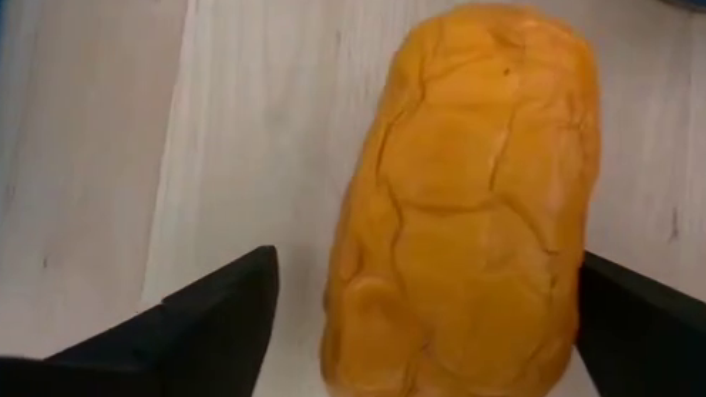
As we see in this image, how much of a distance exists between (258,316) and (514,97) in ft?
0.211

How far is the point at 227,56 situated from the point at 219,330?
0.094 m

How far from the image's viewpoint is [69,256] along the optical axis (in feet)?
0.471

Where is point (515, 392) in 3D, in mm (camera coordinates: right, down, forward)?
(28, 33, 77)

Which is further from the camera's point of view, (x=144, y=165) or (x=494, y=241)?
(x=144, y=165)

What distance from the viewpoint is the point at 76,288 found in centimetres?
14.3

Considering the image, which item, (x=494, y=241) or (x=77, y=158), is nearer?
(x=494, y=241)

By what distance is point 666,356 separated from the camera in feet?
0.228

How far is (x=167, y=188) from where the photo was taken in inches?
5.57

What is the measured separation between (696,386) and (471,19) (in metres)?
0.069

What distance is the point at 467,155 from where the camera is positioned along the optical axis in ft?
0.256

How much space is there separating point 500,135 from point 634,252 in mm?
73

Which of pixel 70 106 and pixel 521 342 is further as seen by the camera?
pixel 70 106

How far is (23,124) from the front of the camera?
0.490 ft

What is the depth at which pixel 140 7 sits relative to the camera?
0.147 m

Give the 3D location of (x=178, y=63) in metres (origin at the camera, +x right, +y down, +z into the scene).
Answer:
(-0.054, -0.042, 0.144)

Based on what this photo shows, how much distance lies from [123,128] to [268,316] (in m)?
0.084

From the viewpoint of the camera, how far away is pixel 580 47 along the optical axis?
82 millimetres

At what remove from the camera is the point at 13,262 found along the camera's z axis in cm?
14.6

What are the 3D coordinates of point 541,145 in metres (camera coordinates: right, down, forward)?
(0.032, -0.009, 0.077)
